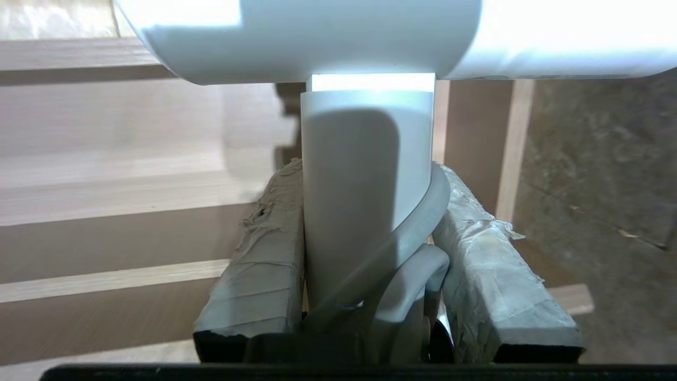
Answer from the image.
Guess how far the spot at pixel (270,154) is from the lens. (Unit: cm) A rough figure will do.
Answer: 39
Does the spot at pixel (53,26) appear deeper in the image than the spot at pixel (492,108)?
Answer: Yep.
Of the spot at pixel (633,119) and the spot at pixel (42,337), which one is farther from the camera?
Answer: spot at pixel (633,119)
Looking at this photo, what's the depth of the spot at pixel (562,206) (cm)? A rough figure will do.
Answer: 41
